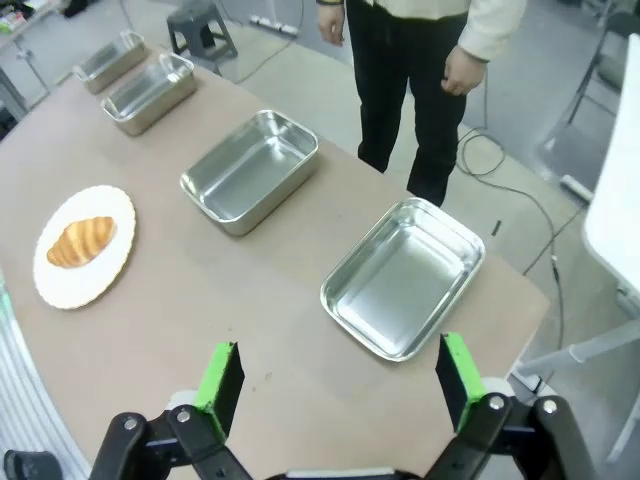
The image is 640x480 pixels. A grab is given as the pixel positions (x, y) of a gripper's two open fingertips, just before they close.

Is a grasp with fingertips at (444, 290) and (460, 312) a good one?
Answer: Yes

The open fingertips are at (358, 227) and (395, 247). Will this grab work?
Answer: Yes

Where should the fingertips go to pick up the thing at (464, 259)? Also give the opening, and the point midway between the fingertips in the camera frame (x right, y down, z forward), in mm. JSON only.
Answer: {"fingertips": [[375, 210], [389, 253]], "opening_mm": 63, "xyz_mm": [78, -20, 447]}

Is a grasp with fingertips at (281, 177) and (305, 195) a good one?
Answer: Yes

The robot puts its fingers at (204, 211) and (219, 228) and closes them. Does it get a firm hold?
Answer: No

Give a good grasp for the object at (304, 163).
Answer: [[202, 230], [221, 210]]

